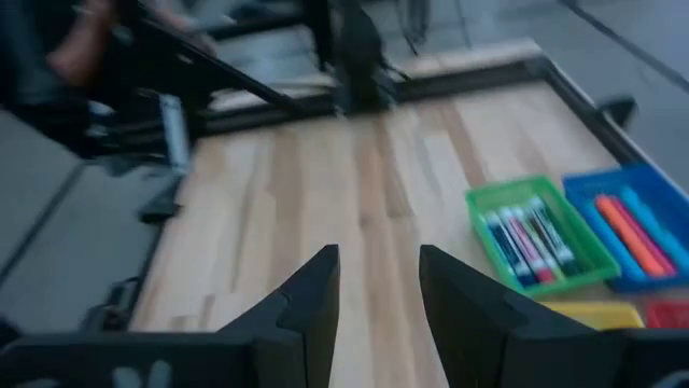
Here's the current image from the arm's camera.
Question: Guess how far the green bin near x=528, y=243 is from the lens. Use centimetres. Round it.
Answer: About 43 centimetres

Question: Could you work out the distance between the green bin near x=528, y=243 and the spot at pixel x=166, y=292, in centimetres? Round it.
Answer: About 49 centimetres

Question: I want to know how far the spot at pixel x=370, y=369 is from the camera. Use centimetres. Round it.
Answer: About 38 centimetres

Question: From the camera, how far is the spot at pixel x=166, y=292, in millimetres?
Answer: About 492 millimetres

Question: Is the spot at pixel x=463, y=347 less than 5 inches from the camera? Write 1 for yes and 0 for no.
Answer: 1

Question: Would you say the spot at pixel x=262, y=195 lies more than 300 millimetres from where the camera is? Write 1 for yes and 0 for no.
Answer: 1

